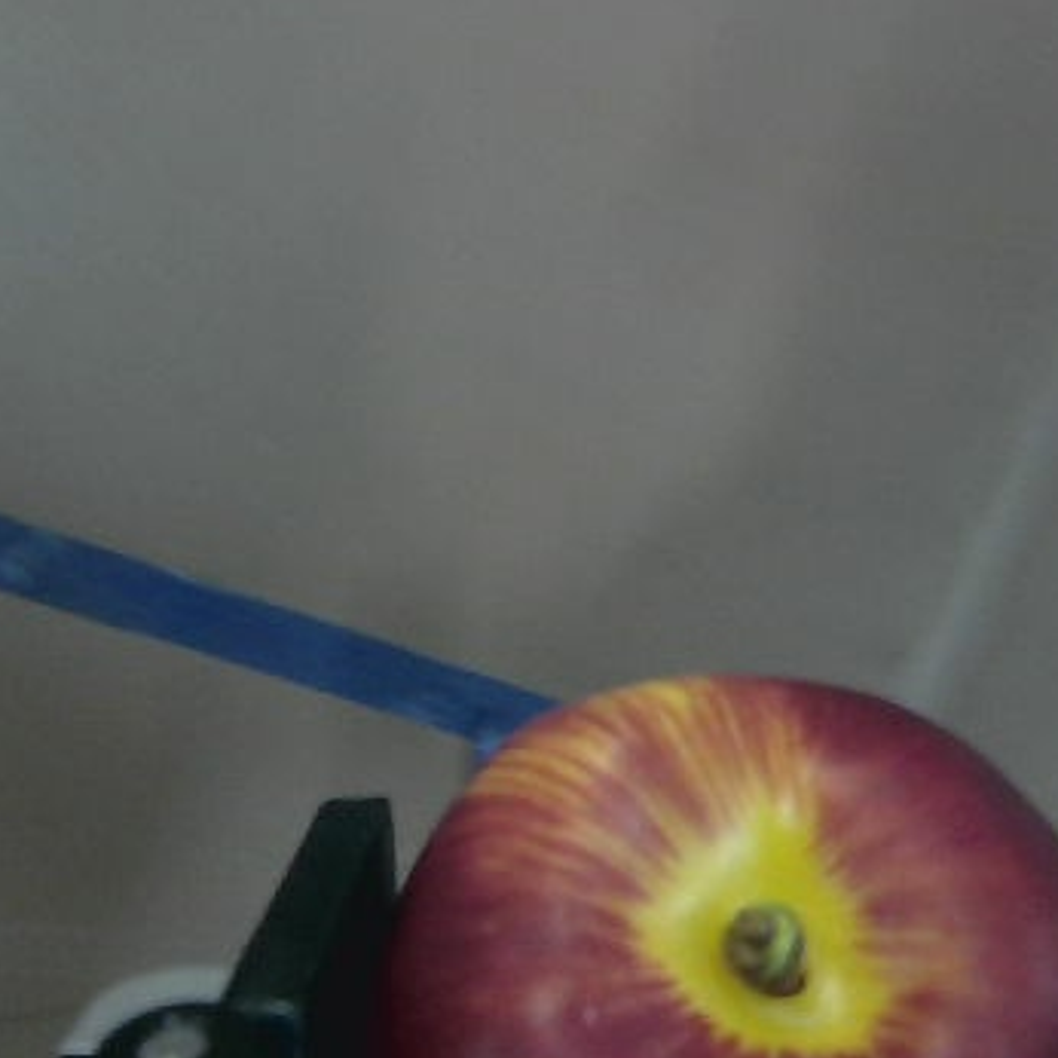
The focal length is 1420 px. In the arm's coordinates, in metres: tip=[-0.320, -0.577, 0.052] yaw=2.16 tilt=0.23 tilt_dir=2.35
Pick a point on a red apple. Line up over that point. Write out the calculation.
Red apple: pixel (723, 869)
Spot straight below the gripper: (729, 847)
Gap right in the picture: about -0.008 m
Gap up in the picture: about 0.009 m
Picture right, in the arm's axes = (cos(yaw), sin(yaw)) = (cos(2.16), sin(2.16)) = (-0.556, 0.831)
Picture up, in the arm's axes = (-sin(yaw), cos(yaw)) = (-0.831, -0.556)
Move = gap right * picture right + gap up * picture up = -0.008 * (-0.556, 0.831) + 0.009 * (-0.831, -0.556) = (-0.003, -0.012) m
Target = tip + move = (-0.320, -0.577) + (-0.003, -0.012) = (-0.323, -0.589) m
Distance to move = sqrt((-0.003)^2 + (-0.012)^2) = 0.012 m
Lined up before moving (within 0.02 m)? 0.012 < 0.02, so yes
